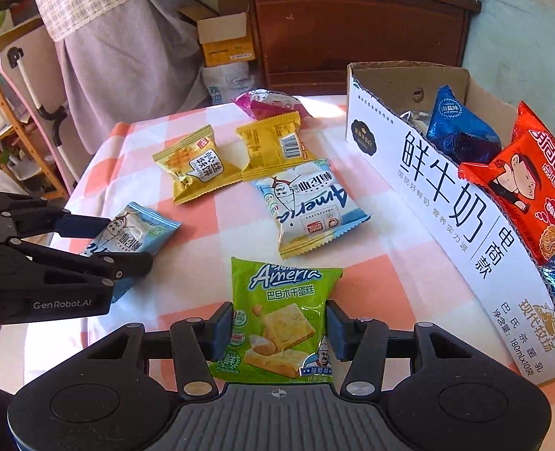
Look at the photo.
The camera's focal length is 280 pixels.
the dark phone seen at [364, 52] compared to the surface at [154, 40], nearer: no dark phone visible
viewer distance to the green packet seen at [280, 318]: 13.1 centimeters
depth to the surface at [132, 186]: 26.5 centimeters
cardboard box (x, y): [447, 203]
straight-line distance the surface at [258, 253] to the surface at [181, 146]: 15.3 centimeters
